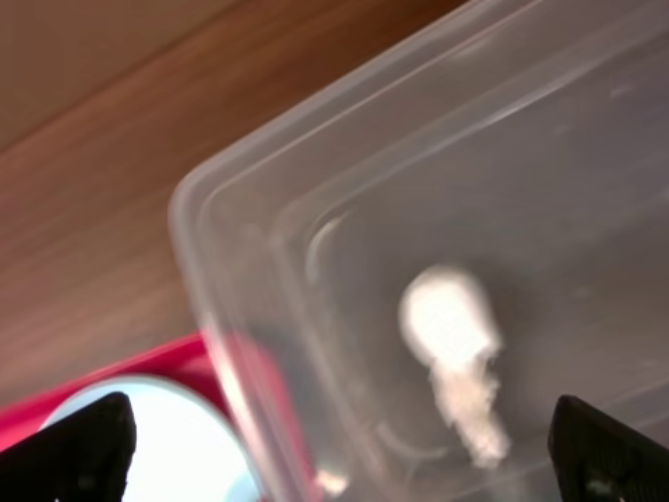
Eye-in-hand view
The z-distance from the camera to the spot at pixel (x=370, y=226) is 27.0cm.
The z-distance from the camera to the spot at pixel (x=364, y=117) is 27.7cm.
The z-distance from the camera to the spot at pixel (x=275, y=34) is 30.6cm.
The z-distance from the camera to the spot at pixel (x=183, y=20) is 32.5cm.
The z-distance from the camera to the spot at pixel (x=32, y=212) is 34.5cm.
